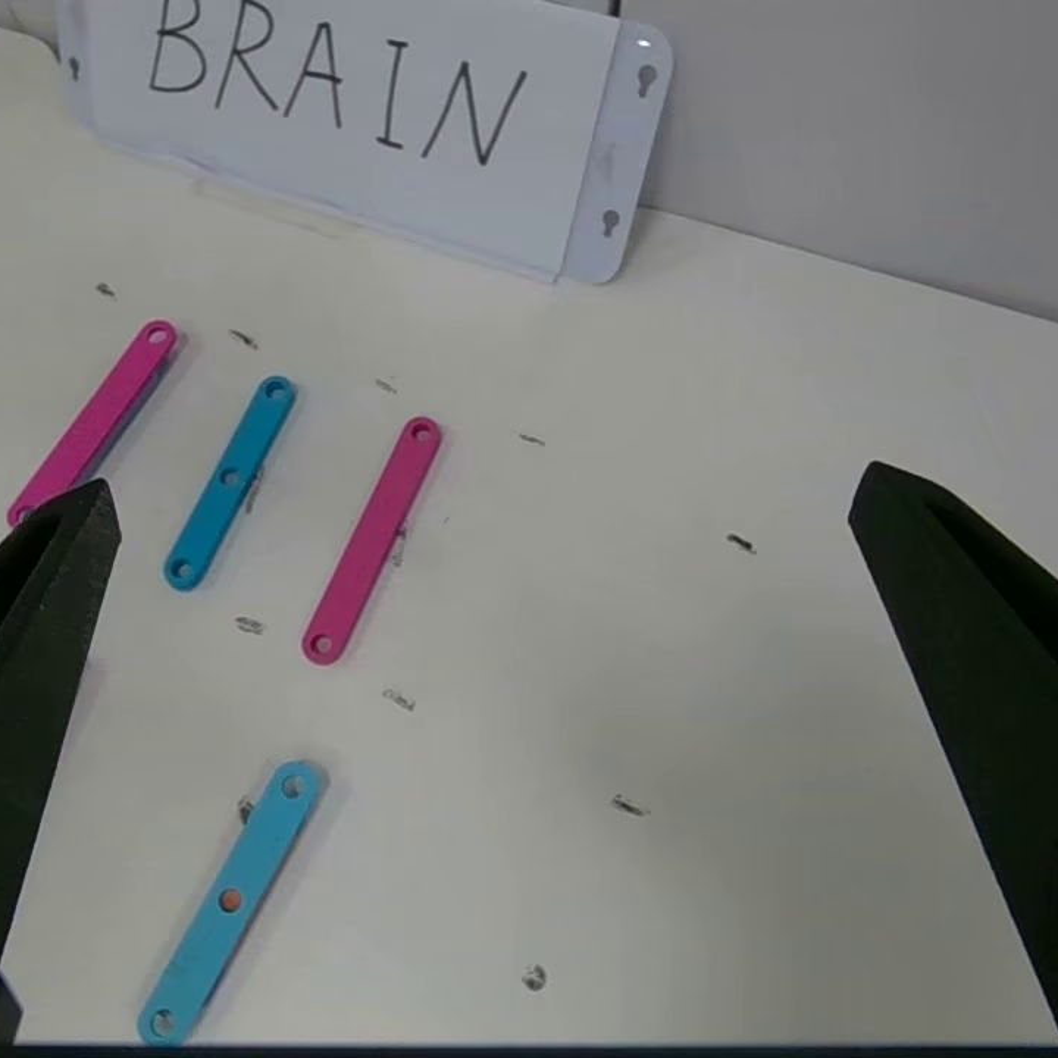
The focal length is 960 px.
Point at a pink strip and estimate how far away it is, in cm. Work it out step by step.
Position in the image: (394, 494)
Endpoints: (315, 661), (429, 419)
Size in pixels = √((429 - 315)² + (661 - 419)²) = 268 px
Physical size ≈ 12.9 cm
Distance = focal length × physical size / size in pixels = 960 × 12.9 / 268 = 46.2 cm
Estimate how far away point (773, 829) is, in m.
0.376
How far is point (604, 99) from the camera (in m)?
0.434
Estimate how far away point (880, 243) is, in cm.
45.9
